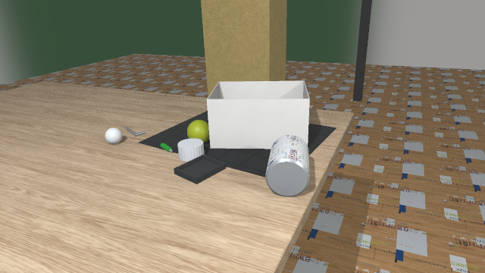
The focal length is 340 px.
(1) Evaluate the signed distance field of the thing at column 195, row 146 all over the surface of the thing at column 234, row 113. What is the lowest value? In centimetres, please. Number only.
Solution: 2.7
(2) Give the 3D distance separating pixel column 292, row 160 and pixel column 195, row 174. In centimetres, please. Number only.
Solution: 20.9
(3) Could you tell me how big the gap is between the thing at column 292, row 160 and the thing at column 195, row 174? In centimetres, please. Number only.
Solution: 9.3
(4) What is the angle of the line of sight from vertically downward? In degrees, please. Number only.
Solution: 68
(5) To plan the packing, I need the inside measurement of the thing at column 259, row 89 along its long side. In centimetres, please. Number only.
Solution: 21.8
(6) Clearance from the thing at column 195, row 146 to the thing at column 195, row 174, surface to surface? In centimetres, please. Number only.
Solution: 0.6
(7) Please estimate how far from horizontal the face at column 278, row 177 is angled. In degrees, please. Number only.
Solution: 90
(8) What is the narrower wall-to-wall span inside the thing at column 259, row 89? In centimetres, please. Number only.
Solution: 16.0
